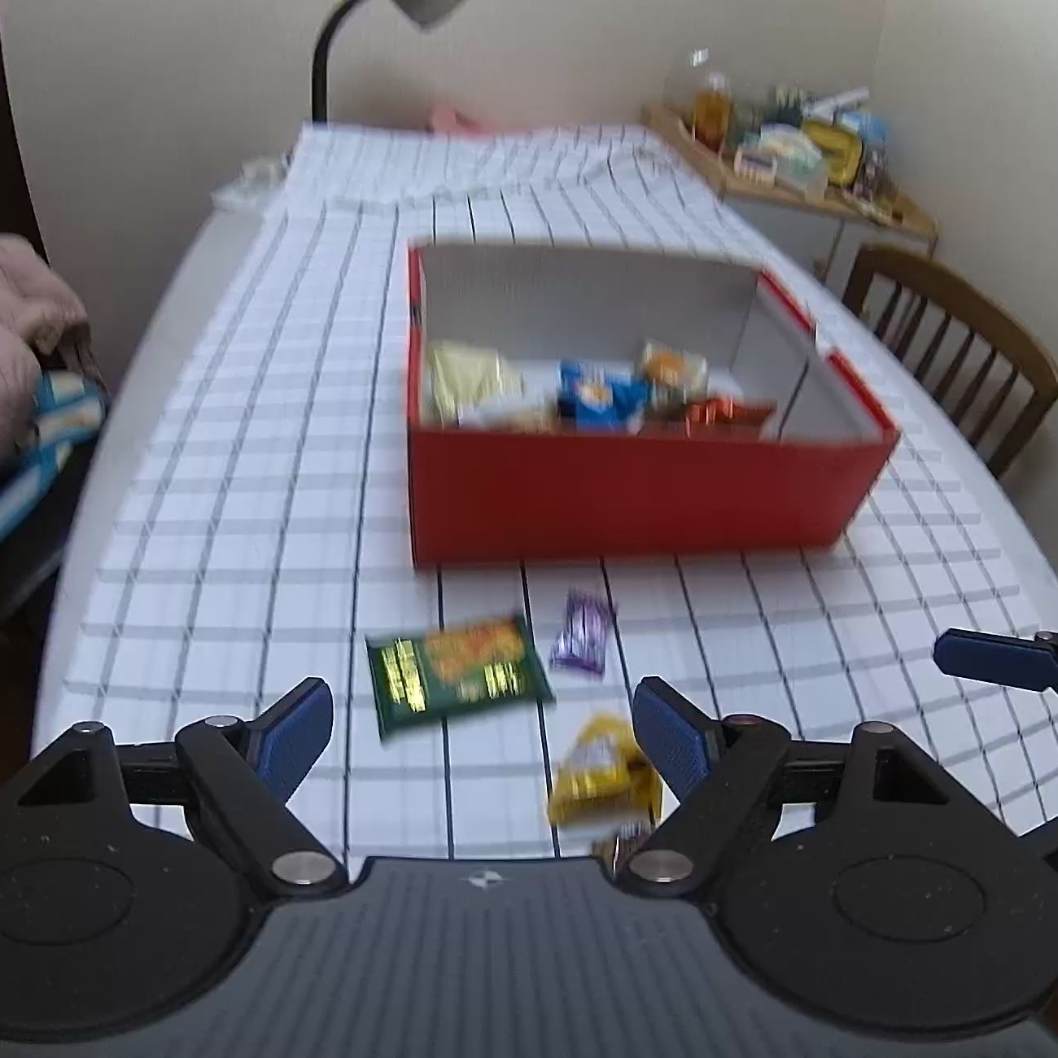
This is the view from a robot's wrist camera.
- Is the green packet at [458, 676] more than 3 cm in width? Answer in JSON.
- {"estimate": true}
- In the picture, would the green packet at [458, 676] be moved right or left to get to the red box at [637, 497]? Answer in JSON.
- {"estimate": "right"}
- Relative to where the yellow packet at [601, 774] is in the frame, is the red box at [637, 497] up or down? Answer in JSON.
- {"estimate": "up"}
- If the green packet at [458, 676] were slid to the red box at [637, 497], which way would it move in the image, down or up? Answer in JSON.
- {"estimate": "up"}
